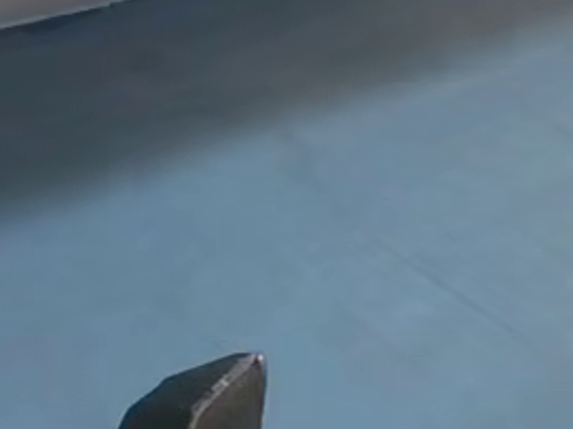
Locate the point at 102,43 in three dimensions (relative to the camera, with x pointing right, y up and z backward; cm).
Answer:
(-10.5, 9.8, -51.1)

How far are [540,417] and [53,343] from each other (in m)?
0.153

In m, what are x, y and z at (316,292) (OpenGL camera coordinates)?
(0.011, -0.027, -0.282)

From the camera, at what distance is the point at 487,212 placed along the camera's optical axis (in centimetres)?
31.8

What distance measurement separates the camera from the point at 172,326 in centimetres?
27.3

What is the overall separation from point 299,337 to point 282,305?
0.018 meters

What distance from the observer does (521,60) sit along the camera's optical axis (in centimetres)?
45.0

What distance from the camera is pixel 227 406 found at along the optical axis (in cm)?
8.9

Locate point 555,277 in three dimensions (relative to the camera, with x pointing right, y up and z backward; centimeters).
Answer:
(9.3, -2.2, -27.8)

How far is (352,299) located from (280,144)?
0.121 m

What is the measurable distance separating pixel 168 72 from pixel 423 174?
0.176 m

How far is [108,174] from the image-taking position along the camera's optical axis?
0.369 metres

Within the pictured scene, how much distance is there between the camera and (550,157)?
1.162ft

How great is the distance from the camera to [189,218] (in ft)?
1.090

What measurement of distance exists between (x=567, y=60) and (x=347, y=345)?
0.263 metres

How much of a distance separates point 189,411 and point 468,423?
15.8 cm

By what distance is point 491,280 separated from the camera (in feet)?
0.918

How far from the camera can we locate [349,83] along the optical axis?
437 millimetres
